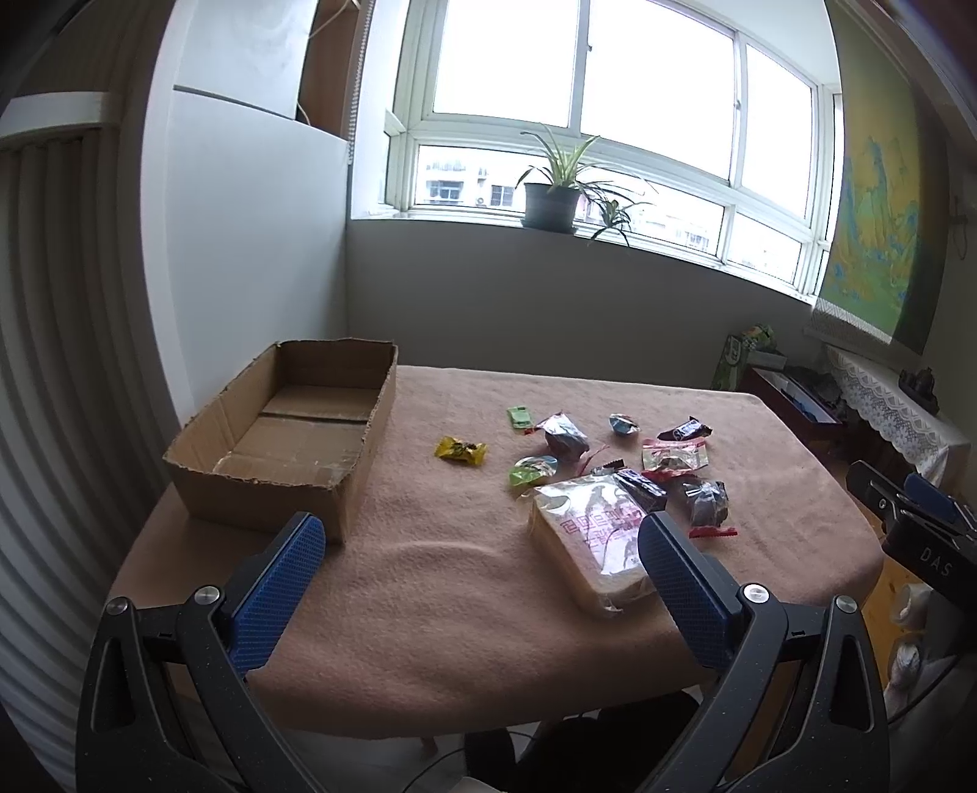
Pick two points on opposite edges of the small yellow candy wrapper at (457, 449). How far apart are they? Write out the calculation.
True span ≈ 4.9 cm
Opposite edges: (437, 445), (484, 455)
Span in the image = sqrt((484 - 437)^2 + (455 - 445)^2) = 48 px
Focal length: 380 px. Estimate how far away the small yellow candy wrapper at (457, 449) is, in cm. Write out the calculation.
Distance = focal length * true span / span in the image = 380 * 4.9 / 48 = 38.8 cm
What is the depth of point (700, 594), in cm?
6.7
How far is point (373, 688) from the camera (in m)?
0.166
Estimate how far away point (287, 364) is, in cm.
44.0
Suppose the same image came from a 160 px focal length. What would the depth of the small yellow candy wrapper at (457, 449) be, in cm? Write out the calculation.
Distance = focal length * true span / span in the image = 160 * 4.9 / 48 = 16.3 cm
